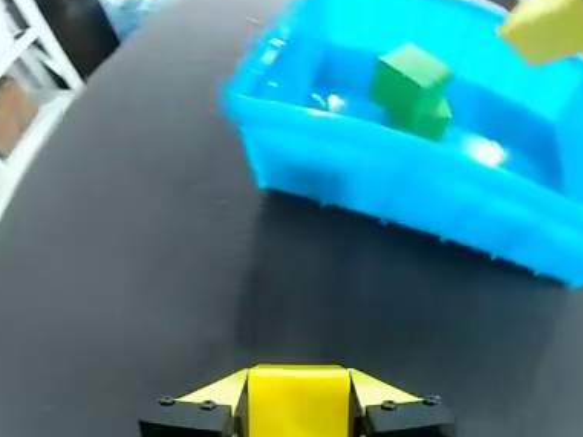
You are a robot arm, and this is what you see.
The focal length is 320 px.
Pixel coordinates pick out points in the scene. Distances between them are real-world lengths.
A straight line from the spot at pixel (280, 280) to the spot at pixel (381, 262) would be 0.055 meters long.
From the lens, the spot at pixel (461, 382) is about 0.136 meters away.
The spot at pixel (280, 280) lies at roughly 0.165 meters from the camera.
The distance from the camera to the spot at pixel (60, 165) is 0.210 meters.
The distance from the camera to the spot at pixel (175, 228) is 0.181 meters.
When the spot at pixel (455, 28) and the spot at pixel (507, 301) are compared by distance to the camera, the closer is the spot at pixel (507, 301).
Measured point to point, the spot at pixel (455, 28) and the spot at pixel (175, 228) are 0.239 meters apart.
